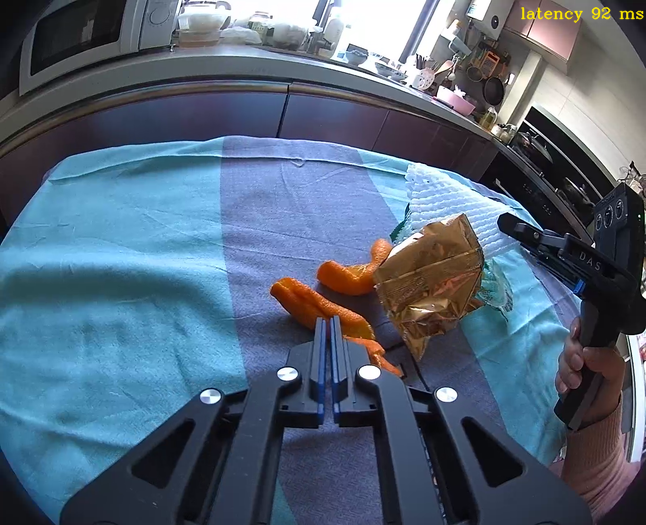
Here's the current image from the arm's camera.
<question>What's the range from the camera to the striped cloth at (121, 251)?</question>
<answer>about 122 mm</answer>
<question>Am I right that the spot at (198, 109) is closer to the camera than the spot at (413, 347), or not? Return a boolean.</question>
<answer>false</answer>
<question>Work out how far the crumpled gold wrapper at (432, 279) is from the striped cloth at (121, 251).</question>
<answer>about 202 mm</answer>
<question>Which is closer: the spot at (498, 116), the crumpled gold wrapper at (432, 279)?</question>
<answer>the crumpled gold wrapper at (432, 279)</answer>
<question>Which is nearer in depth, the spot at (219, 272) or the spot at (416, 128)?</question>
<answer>the spot at (219, 272)</answer>
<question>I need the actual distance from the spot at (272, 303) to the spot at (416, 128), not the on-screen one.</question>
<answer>about 872 mm</answer>
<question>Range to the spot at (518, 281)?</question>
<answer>about 263 mm</answer>
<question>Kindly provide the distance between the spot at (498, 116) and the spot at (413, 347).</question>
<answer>about 2124 mm</answer>
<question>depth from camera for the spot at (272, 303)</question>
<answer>about 143 mm</answer>
